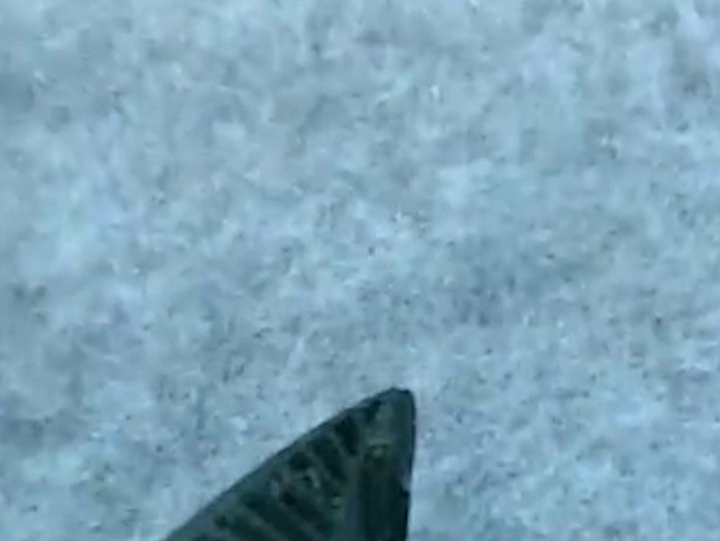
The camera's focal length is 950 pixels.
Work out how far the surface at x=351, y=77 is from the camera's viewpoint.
about 5.6 inches

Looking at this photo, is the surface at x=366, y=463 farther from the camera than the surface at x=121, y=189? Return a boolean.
false

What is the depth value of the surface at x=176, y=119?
about 5.7 inches

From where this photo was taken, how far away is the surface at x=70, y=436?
about 5.6 inches

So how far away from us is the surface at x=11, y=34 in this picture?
about 6.0 inches

